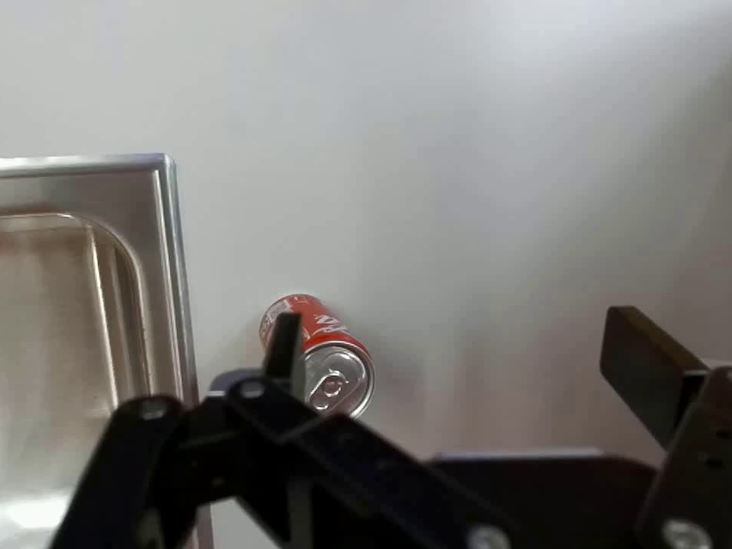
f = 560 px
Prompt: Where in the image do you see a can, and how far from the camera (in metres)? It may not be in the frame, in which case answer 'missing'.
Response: (340,369), 0.33m

